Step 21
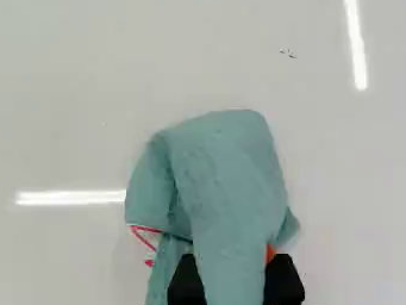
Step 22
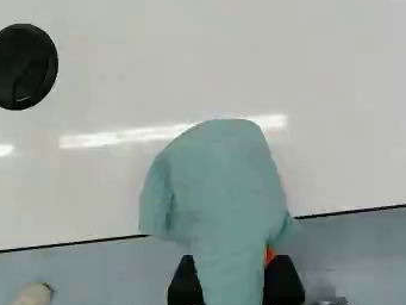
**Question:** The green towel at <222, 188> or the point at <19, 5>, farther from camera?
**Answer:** the point at <19, 5>

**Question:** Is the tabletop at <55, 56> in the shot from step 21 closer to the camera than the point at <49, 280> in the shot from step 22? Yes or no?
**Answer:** yes

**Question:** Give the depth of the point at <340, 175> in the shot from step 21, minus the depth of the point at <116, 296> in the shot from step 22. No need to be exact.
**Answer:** -33 in

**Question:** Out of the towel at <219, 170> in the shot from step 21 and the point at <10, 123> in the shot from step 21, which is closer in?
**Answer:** the towel at <219, 170> in the shot from step 21

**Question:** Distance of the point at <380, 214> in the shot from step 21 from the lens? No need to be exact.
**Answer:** 8 in

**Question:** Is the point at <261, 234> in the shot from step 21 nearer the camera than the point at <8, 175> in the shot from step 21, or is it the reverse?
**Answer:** the point at <261, 234> in the shot from step 21

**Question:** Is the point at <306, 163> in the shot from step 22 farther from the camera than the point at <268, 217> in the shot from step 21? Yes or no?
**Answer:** yes

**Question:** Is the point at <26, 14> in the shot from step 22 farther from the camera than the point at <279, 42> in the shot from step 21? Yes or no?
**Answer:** yes

